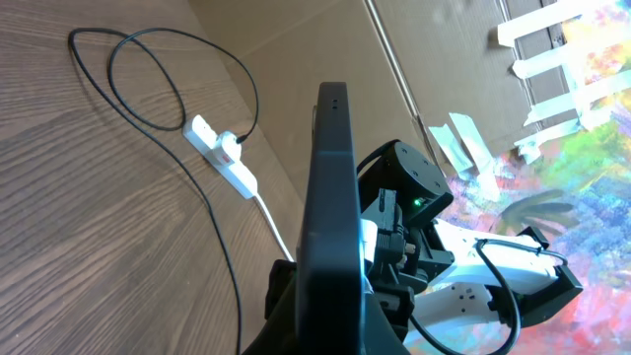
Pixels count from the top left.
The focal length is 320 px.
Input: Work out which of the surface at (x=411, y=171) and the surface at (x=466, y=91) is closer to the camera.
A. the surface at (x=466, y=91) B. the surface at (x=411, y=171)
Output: B
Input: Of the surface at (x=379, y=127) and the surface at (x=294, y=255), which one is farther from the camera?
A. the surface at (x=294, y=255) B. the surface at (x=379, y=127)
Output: B
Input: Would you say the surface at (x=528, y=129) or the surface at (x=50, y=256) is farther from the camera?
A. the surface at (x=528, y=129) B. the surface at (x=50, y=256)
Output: A
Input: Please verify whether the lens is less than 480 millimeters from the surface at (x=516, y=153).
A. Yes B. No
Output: B
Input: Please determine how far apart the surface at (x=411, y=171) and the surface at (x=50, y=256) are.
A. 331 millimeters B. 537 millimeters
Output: A
